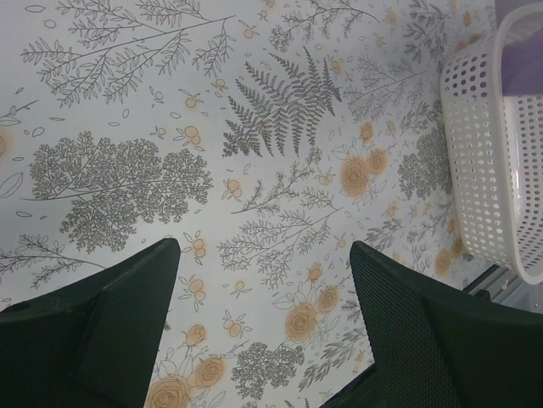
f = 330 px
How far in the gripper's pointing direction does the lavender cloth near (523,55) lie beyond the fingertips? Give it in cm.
~31.4 cm

